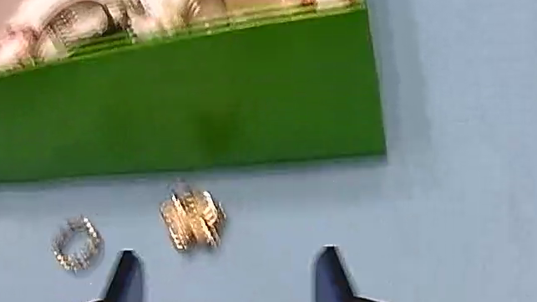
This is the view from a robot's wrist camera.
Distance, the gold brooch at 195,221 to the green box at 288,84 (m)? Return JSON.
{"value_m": 0.060}
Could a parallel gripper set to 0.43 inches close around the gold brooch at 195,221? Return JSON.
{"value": false}
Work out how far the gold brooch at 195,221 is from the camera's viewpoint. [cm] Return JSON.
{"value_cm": 18.6}
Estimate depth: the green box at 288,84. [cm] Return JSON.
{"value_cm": 16.8}
